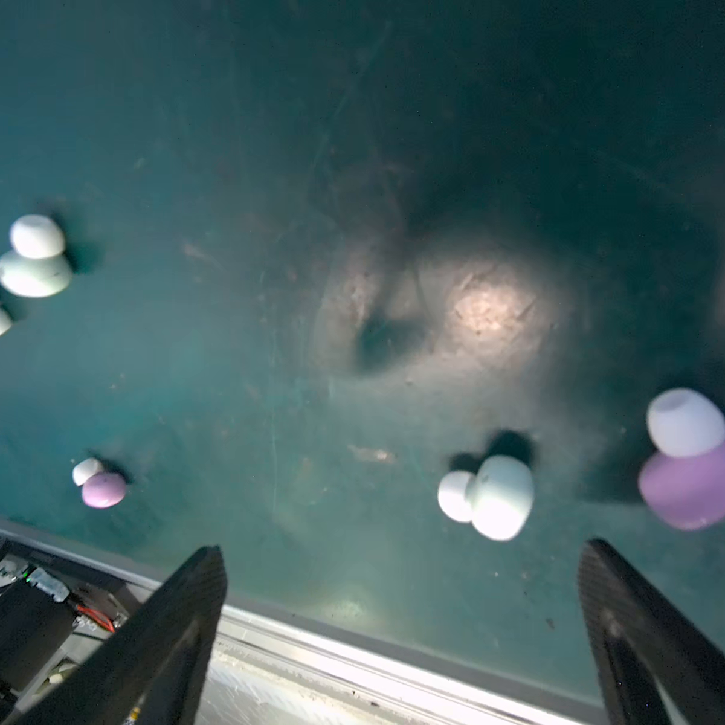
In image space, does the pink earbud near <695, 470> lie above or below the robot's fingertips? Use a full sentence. The pink earbud near <695, 470> appears above the robot's fingertips in the picture.
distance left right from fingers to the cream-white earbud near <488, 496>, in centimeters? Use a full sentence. For the fingers to line up with the cream-white earbud near <488, 496>, the hand should shift 2.5 cm right.
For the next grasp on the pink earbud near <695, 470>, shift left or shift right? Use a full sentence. The pink earbud near <695, 470> lies to the gripper's right.
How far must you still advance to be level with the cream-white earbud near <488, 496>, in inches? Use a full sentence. Depth-wise, along the approach, the cream-white earbud near <488, 496> lies in front of the fingers by 0.4 in.
